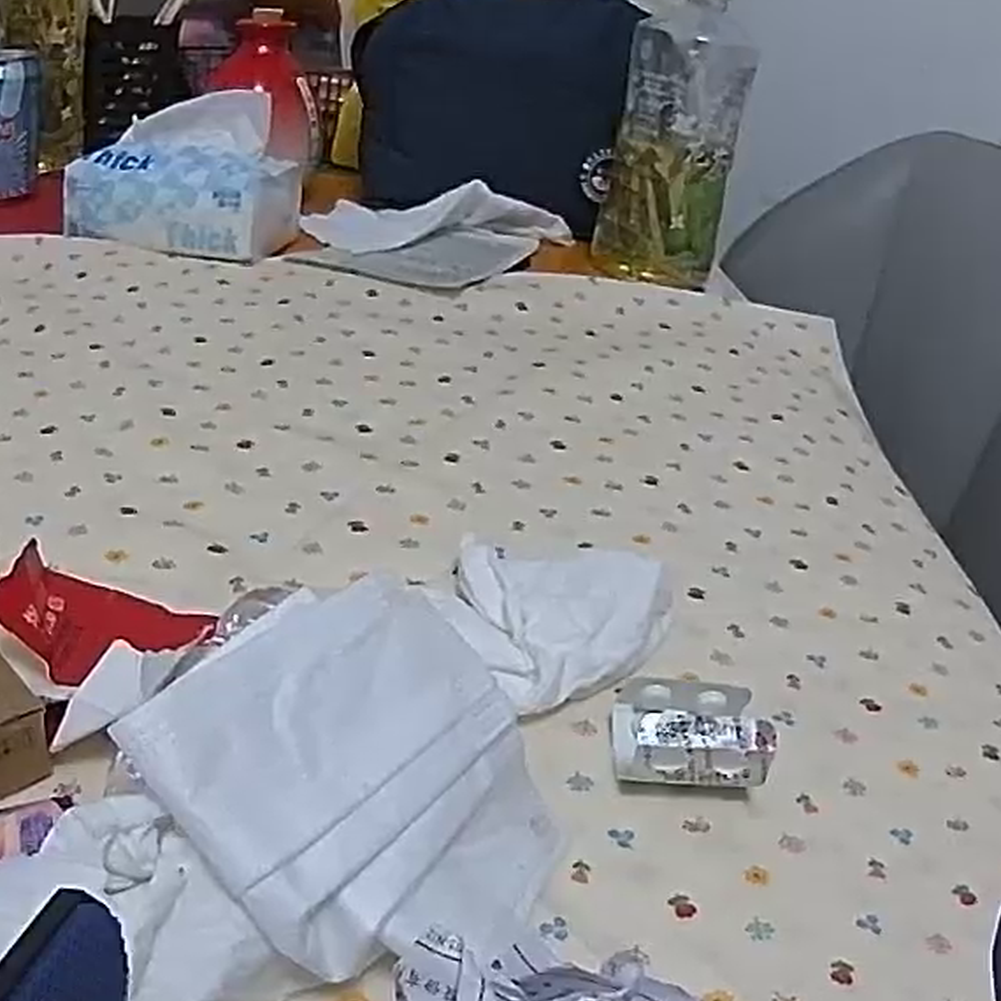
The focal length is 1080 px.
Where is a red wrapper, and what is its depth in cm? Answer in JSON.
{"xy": [65, 612], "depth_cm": 32.4}
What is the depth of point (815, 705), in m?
0.365
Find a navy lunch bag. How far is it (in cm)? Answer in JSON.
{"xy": [496, 102], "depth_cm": 72.4}
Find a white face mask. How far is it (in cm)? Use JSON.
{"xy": [346, 778], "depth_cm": 23.7}
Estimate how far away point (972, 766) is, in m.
0.349
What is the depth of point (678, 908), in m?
0.280
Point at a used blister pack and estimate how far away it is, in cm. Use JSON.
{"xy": [692, 743], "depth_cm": 30.2}
